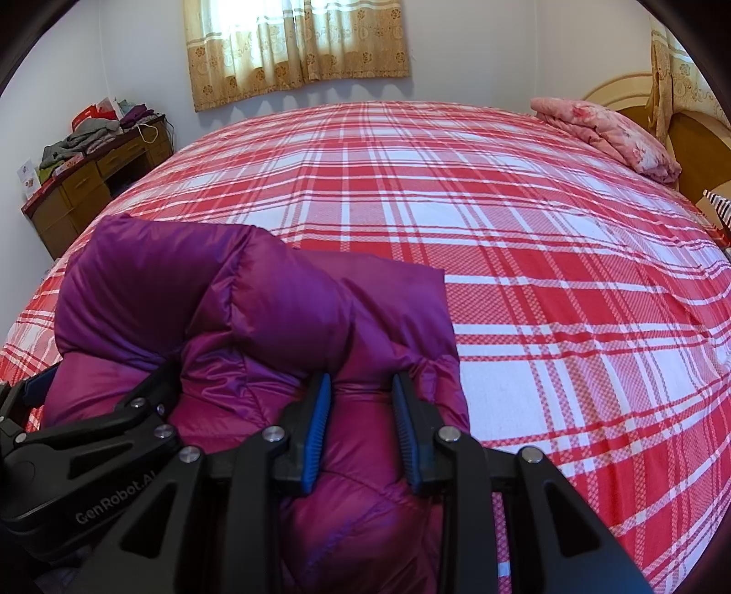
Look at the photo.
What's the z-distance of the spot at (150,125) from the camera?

It's about 1260 mm away.

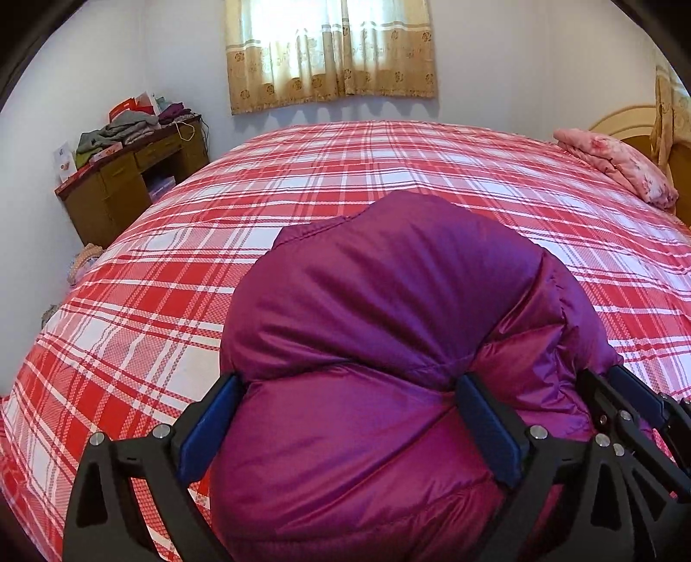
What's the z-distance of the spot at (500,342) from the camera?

It's about 97 mm away.

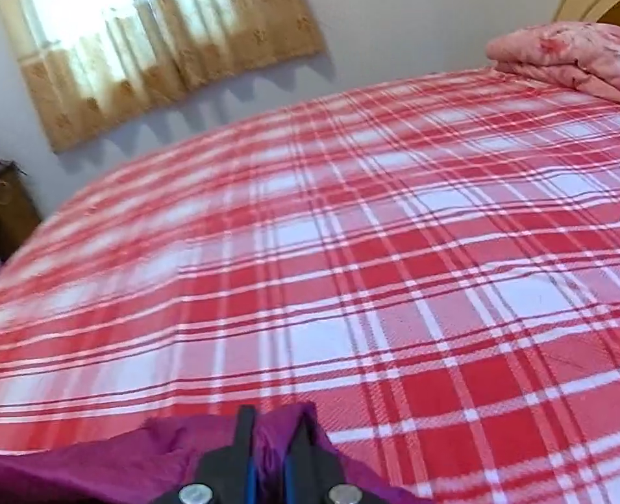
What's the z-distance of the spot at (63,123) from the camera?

It's about 1704 mm away.

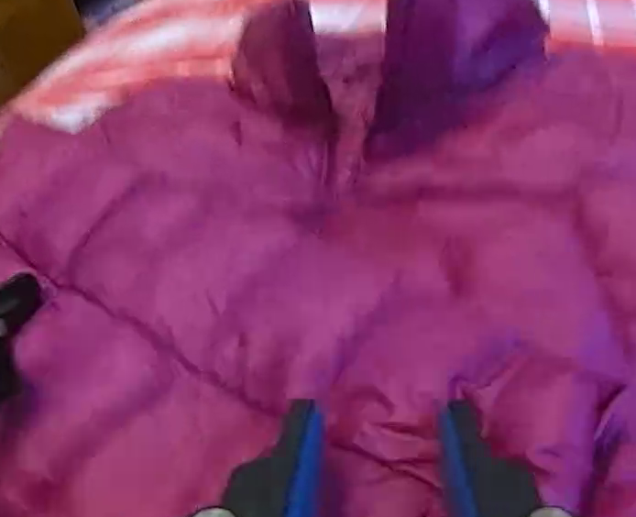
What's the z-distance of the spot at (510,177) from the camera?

It's about 199 mm away.

